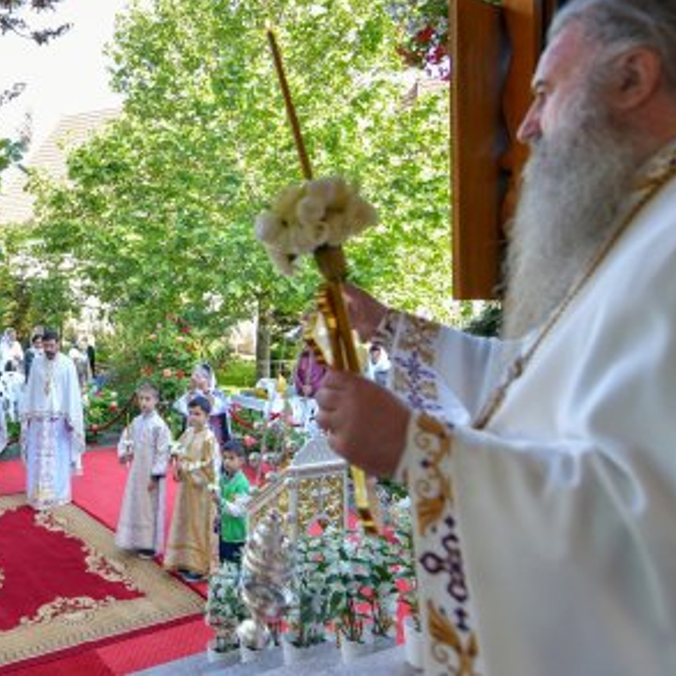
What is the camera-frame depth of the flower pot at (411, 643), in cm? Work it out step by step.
Edge pixels: (411, 616), (413, 669)
True span across the line of sight ≈ 21.7 cm
Apparent span = √((413 - 411)² + (669 - 616)²) = 53 px
Focal length ≈ 770 px
Distance from the camera = focal length · true span / apparent span = 770 · 21.7 / 53 = 315.3 cm
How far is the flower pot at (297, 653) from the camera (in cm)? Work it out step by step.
Edge pixels: (281, 652), (313, 652)
True span across the line of sight ≈ 14.9 cm
Apparent span = 313 - 281 = 32 px
Distance from the camera = focal length · true span / apparent span = 770 · 14.9 / 32 = 358.5 cm
